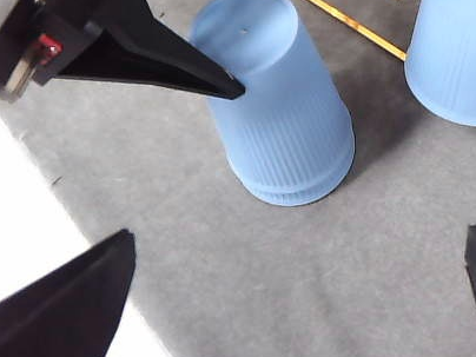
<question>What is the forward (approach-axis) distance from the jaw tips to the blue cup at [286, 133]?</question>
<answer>152 millimetres</answer>
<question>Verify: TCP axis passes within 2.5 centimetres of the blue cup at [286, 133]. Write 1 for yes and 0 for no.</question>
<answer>0</answer>
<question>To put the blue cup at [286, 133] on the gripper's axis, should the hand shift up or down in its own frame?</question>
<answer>down</answer>
